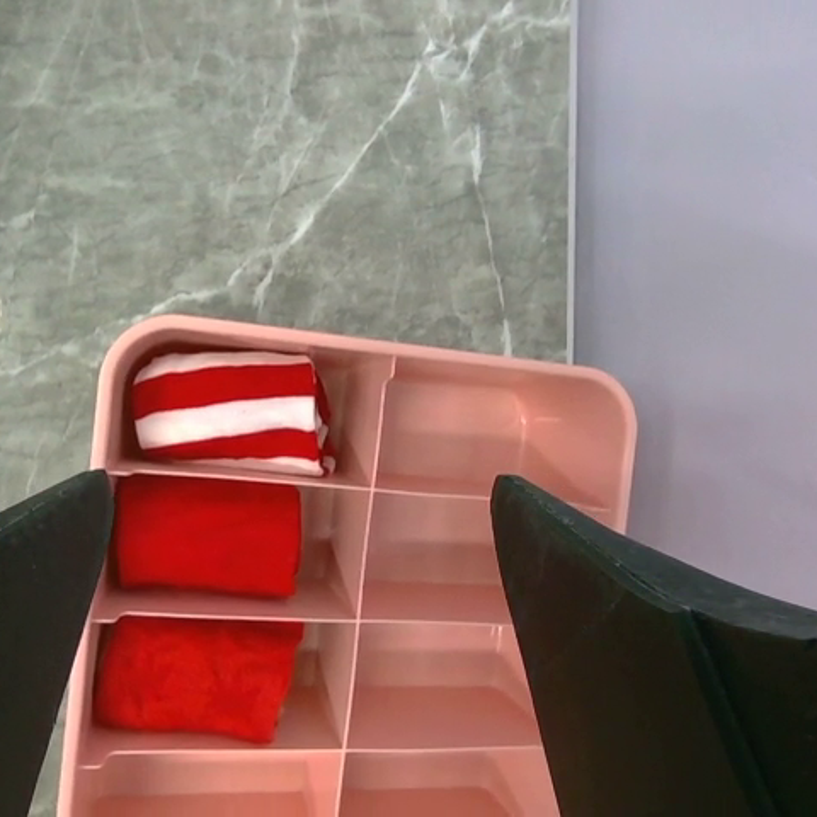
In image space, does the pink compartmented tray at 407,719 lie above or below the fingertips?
below
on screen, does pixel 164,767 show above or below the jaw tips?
below
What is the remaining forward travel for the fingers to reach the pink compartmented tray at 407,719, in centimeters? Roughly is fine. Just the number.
1
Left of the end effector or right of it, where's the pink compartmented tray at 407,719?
right
